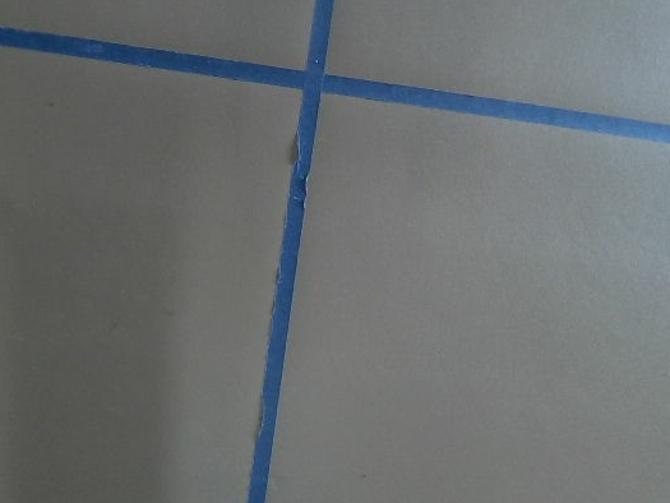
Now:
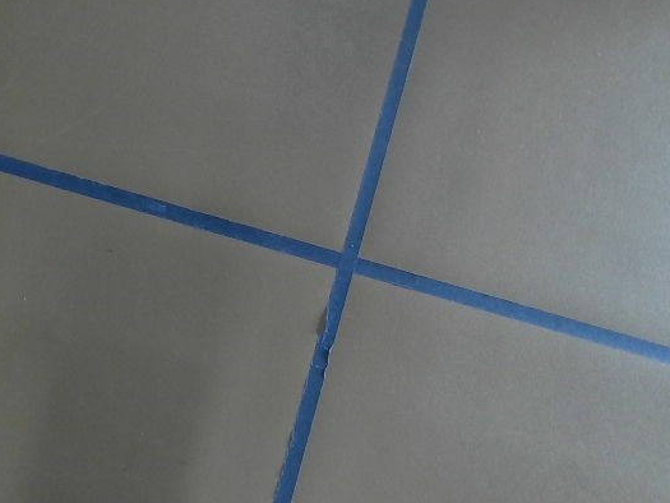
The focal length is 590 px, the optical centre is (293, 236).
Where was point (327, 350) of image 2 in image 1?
[304, 179]
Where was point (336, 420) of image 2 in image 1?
[323, 251]
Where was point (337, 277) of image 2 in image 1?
[304, 99]
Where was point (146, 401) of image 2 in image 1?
[121, 258]
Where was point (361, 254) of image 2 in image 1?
[328, 70]
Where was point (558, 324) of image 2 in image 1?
[552, 117]
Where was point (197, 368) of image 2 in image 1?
[168, 217]
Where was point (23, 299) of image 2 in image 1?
out of view
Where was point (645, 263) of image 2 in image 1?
[645, 36]
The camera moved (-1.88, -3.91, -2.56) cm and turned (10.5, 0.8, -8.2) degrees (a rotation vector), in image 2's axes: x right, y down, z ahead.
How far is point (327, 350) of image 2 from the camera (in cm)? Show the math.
Match in image 1: (304, 179)
Lens distortion: small
Corrected for the turn = (304, 179) rotated by (-10.5, -0.8, 8.2) degrees = (296, 289)
Disparity in y = 289 - 350 = -61 px
Pixels from centre = 289 - 236 = 53 px
Depth = (focal length * move down - pixels from centre * move ahead) / disparity = (590 * (-3.91) - 53 * (-2.56)) / (-61) = (-2306.9 - (-135.68)) / (-61) = -2171.22 / (-61) = 35.6 cm
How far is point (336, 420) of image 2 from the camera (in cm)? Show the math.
Match in image 1: (323, 251)
Lens distortion: small
Corrected for the turn = (323, 251) rotated by (-10.5, -0.8, 8.2) degrees = (305, 364)
Disparity in y = 364 - 420 = -56 px
Pixels from centre = 364 - 236 = 128 px
Depth = (focal length * move down - pixels from centre * move ahead) / disparity = (590 * (-3.91) - 128 * (-2.56)) / (-56) = (-2306.9 - (-327.68)) / (-56) = -1979.22 / (-56) = 35.3 cm
